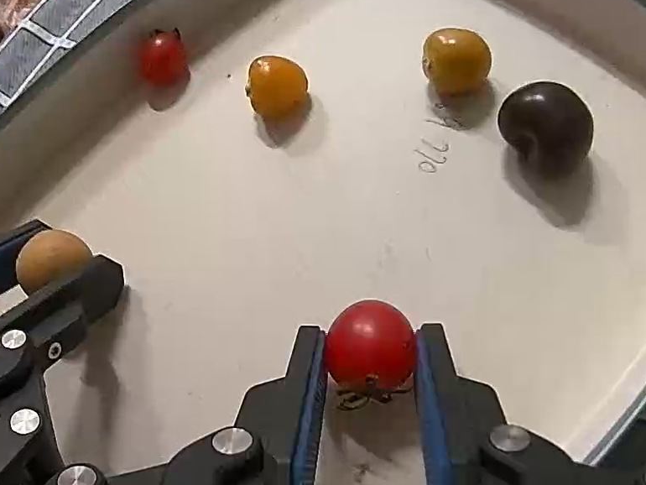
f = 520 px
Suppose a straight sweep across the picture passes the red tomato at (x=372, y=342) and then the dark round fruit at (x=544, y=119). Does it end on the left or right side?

right

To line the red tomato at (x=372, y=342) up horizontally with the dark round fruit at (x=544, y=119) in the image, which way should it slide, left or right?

right

